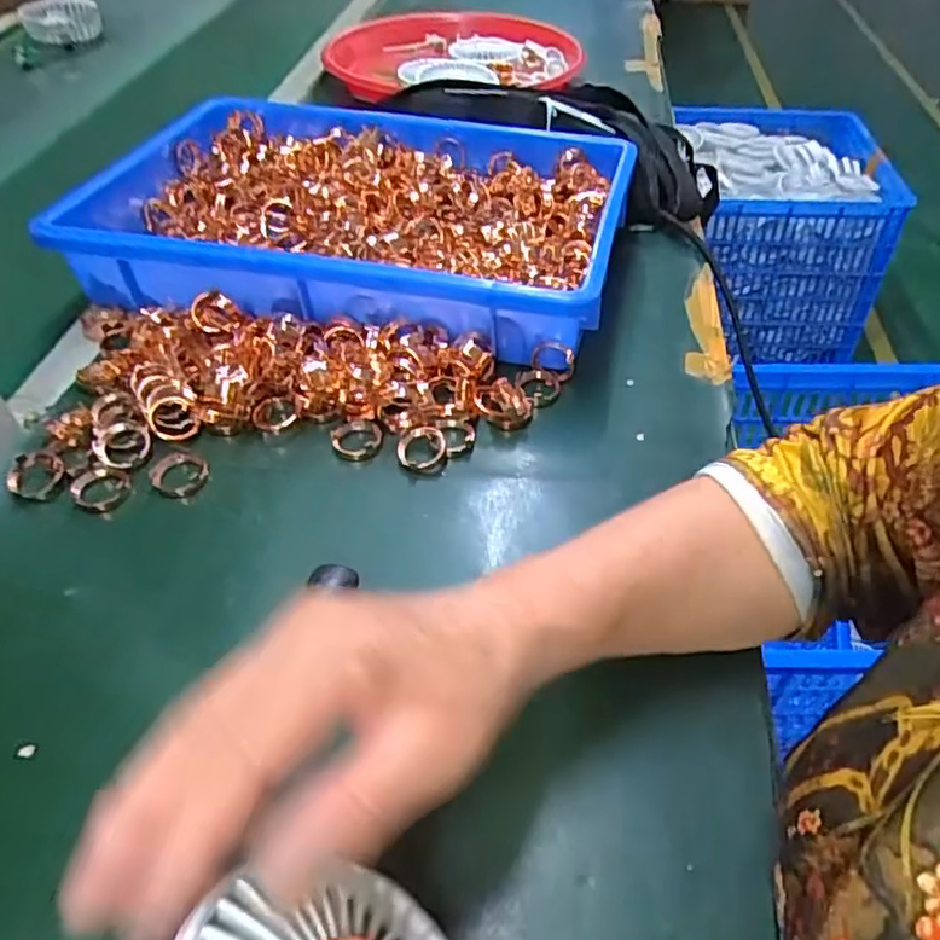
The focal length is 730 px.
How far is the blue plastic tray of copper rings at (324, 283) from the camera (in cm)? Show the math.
Endpoints: (31, 222), (602, 295)
Real size ≈ 42.0 cm
Apparent size = √((602 - 31)² + (295 - 222)²) = 576 px
Depth = focal length · real size / apparent size = 730 · 42.0 / 576 = 53.2 cm
